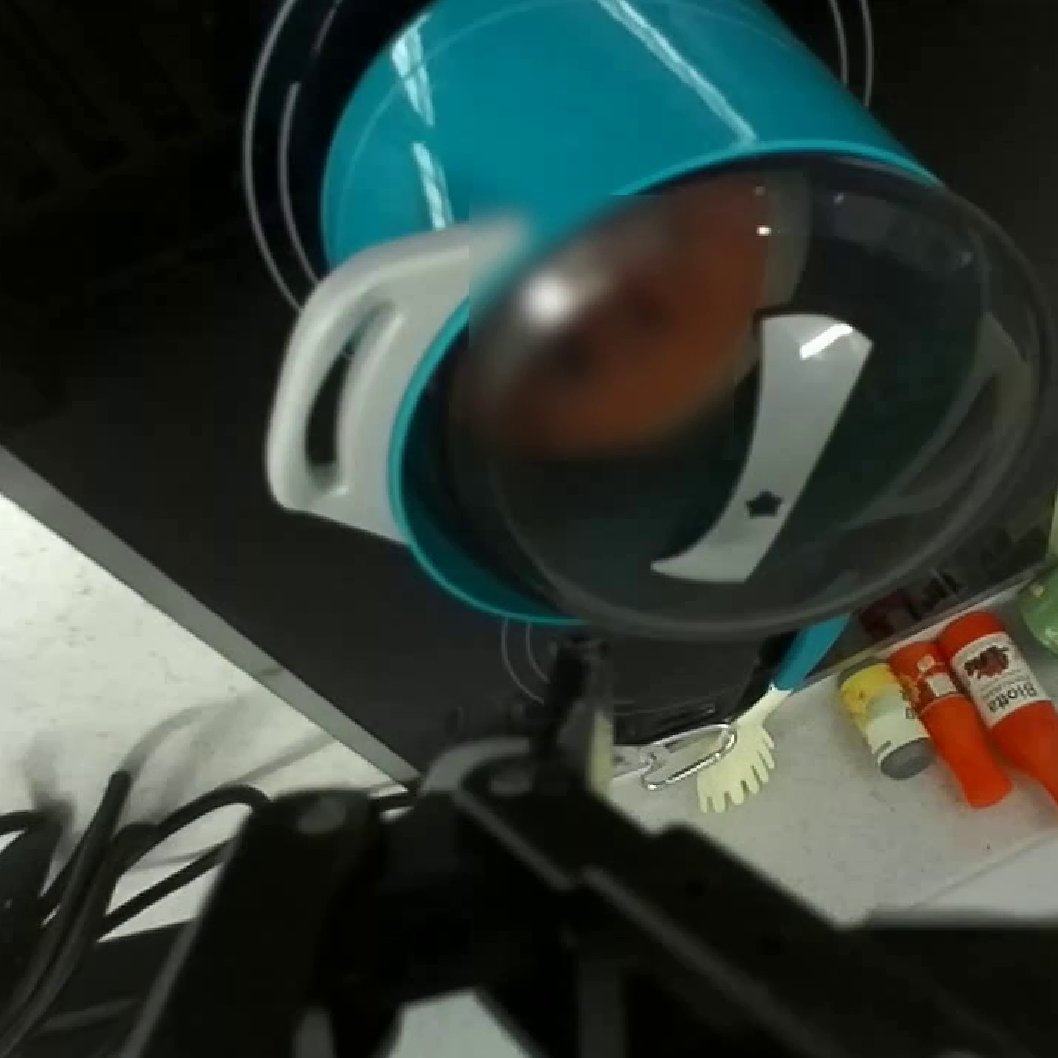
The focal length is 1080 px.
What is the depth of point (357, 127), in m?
0.197
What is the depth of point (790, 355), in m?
0.176
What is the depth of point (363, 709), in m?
0.378
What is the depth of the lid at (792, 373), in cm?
19.0
